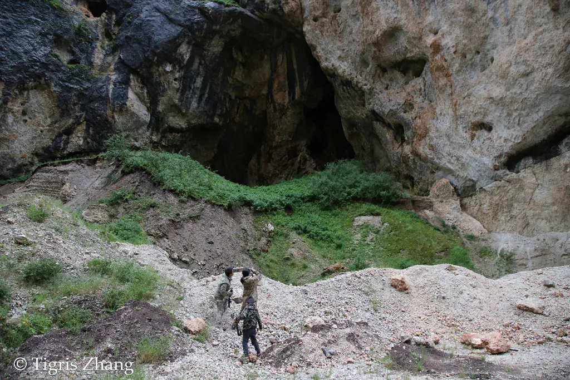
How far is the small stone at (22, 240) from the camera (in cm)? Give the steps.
Endpoints: (14, 239), (31, 241)
True size ≈ 39.2 cm
Size in the image = √((31 − 14)² + (241 − 239)²) = 17 px
Focal length ≈ 450 px
Distance = focal length × true size ÷ size in the image = 450 × 39.2 ÷ 17 = 1037.6 cm
